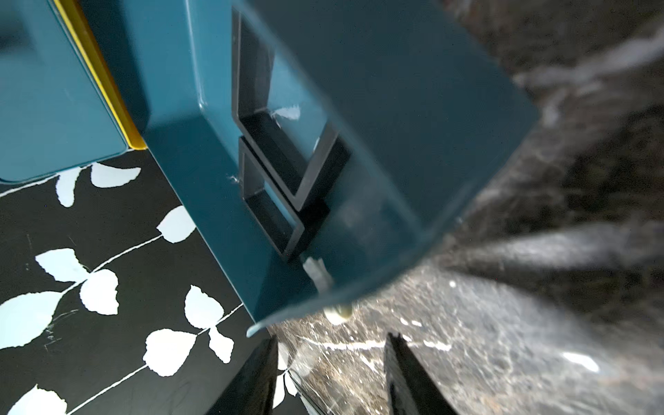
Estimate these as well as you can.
[request] From the camera's point of view, is the yellow strip at (x=97, y=71) or the spot at pixel (x=185, y=329) farther away?
[reply] the spot at pixel (x=185, y=329)
[request] From the camera's point of view, is the spot at pixel (x=295, y=394) or the spot at pixel (x=534, y=202) farther away?
[reply] the spot at pixel (x=295, y=394)
[request] From the camera's point of view, is the spot at pixel (x=459, y=350) or the spot at pixel (x=147, y=25) farther away?
[reply] the spot at pixel (x=147, y=25)
